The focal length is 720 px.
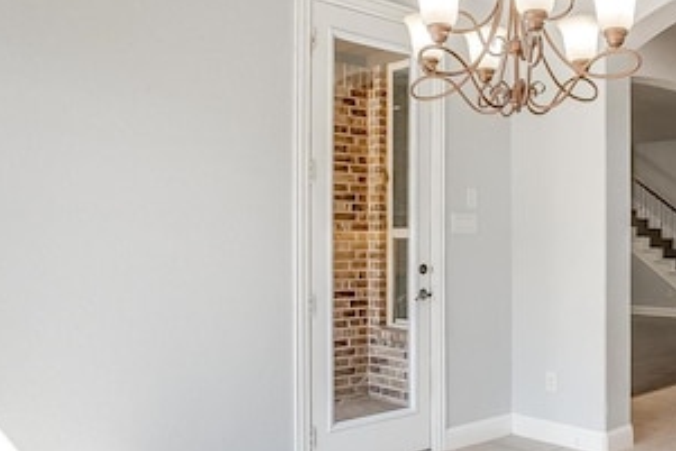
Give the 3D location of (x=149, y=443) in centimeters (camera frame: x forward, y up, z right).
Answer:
(322, -93, -77)

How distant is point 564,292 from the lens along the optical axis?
13.6ft

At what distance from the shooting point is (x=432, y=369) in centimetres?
411

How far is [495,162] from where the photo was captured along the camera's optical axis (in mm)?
4413

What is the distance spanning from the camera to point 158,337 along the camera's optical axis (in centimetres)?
324

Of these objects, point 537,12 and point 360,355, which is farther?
point 360,355

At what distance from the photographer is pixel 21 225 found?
2.98m

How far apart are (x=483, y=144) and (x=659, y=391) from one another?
113 inches

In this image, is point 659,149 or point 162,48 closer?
point 162,48

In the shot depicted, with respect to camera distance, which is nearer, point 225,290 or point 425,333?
point 225,290

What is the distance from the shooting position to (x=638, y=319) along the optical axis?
1103cm

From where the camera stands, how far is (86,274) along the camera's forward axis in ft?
10.2

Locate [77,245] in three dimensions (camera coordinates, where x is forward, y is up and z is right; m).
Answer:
(3.08, -0.09, -1.00)

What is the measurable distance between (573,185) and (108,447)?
9.08 feet

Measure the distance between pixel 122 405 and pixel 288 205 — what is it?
1137 mm

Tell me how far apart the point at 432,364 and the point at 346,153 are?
1.30 m

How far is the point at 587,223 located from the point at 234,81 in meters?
2.09

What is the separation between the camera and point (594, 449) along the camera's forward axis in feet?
13.0

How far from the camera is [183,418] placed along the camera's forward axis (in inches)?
130

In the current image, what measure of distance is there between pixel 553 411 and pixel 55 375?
2.74m

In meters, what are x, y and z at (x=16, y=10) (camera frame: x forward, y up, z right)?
(2.99, 0.80, -1.16)

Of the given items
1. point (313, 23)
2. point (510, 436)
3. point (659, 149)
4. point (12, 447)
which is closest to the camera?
point (12, 447)

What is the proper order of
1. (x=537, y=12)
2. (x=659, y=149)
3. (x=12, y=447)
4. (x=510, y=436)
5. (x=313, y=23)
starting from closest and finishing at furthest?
(x=537, y=12)
(x=12, y=447)
(x=313, y=23)
(x=510, y=436)
(x=659, y=149)
